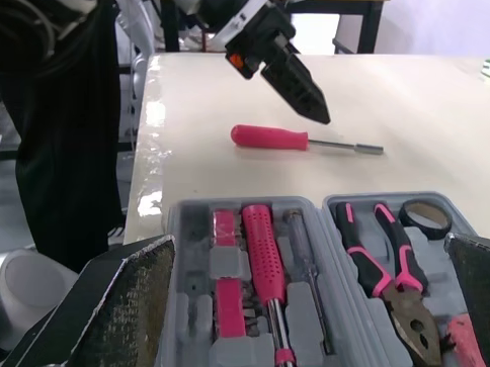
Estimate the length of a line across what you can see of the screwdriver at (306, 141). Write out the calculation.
True size ≈ 17.0 cm
Endpoints: (231, 134), (383, 149)
Size in pixels = √((383 - 231)² + (149 - 134)²) = 153 px
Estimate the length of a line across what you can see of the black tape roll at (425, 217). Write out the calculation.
True size ≈ 4.2 cm
Endpoints: (403, 205), (449, 230)
Size in pixels = √((449 - 403)² + (230 - 205)²) = 52 px
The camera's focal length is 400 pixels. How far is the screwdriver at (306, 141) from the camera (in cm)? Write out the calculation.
Depth = focal length · true size / size in pixels = 400 · 17.0 / 153 = 44.4 cm
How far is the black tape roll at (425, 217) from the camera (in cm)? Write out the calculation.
Depth = focal length · true size / size in pixels = 400 · 4.2 / 52 = 32.3 cm
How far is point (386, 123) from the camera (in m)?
0.507
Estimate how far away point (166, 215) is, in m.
0.344
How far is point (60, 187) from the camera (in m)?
0.848
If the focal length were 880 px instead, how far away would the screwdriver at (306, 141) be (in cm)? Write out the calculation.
Depth = focal length · true size / size in pixels = 880 · 17.0 / 153 = 97.8 cm
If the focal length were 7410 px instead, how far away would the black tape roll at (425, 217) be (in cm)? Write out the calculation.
Depth = focal length · true size / size in pixels = 7410 · 4.2 / 52 = 598.5 cm
